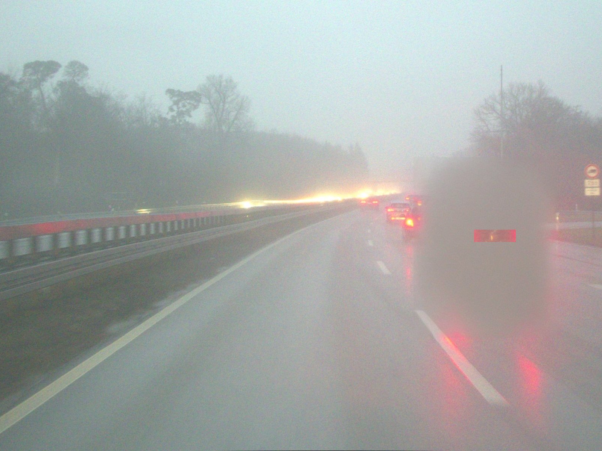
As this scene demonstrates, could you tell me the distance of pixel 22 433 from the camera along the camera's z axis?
8.61m

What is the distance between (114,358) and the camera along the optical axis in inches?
500

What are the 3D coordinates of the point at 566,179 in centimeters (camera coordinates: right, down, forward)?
(1076, -186, 5216)

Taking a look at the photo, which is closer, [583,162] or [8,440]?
[8,440]

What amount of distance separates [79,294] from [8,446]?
11659 millimetres

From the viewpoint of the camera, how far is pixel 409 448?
8.16 m

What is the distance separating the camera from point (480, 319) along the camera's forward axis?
21385 millimetres

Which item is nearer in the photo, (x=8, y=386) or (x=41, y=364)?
(x=8, y=386)

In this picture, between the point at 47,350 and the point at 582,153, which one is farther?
the point at 582,153

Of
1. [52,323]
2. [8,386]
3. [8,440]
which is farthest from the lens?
[52,323]

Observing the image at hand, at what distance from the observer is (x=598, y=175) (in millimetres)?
51965

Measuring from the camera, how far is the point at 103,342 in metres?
13.9

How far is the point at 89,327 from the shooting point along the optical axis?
15.3 m

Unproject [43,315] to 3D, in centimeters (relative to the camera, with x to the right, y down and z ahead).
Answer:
(-321, 112, 1617)

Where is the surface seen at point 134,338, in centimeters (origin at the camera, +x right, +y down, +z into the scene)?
(-185, 124, 1436)

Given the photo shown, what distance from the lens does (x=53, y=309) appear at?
54.0ft

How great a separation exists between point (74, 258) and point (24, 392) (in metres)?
8.49

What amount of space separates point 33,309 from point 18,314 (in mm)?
212

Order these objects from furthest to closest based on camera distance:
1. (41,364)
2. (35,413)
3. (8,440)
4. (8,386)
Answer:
(41,364) > (8,386) > (35,413) > (8,440)

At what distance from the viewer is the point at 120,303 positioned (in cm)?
1819

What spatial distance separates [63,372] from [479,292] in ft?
37.5

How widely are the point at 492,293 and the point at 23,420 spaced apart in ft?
44.2

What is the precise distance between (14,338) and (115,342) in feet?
3.68
